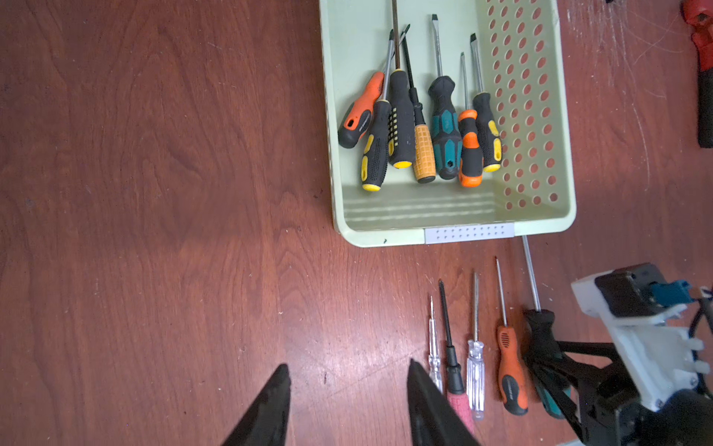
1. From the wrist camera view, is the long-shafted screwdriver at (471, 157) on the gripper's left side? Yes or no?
no
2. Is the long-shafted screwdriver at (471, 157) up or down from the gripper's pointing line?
up
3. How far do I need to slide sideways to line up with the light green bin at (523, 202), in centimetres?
right: 18.0 cm
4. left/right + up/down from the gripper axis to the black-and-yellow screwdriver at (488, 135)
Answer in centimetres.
right: 15.1 cm, up: 4.7 cm
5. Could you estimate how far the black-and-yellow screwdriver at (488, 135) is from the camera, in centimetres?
27.5 cm
